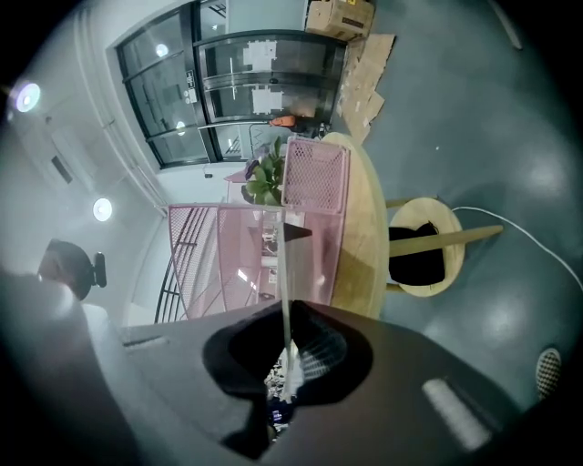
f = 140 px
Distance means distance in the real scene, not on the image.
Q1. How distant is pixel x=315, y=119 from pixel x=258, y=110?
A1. About 1.11 m.

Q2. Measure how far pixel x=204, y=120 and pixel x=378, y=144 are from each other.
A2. roughly 3.17 m

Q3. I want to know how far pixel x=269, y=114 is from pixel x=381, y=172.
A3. I get 2.46 m.

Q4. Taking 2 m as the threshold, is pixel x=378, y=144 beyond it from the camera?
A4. no

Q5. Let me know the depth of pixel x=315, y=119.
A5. I'd say 2.19 m.

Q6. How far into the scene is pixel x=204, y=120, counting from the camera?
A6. Maybe 2.02 m.

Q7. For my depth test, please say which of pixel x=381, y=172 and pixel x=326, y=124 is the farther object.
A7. That's pixel x=326, y=124.

